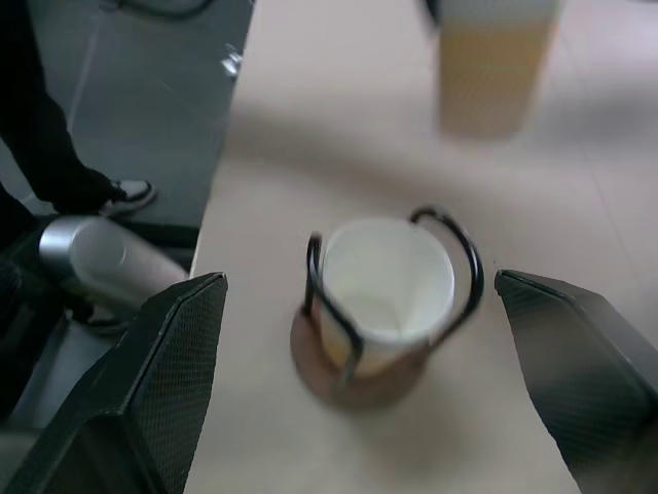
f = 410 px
The distance from the camera to pixel (325, 400) comes out to 28.7cm.
Comparing pixel (118, 255) and pixel (124, 202), the more distant object is pixel (124, 202).
Along the camera's viewing axis, pixel (193, 443) is 7.6cm out.
Behind pixel (393, 399), at a greater camera distance, sits pixel (597, 160), by 16.3cm.
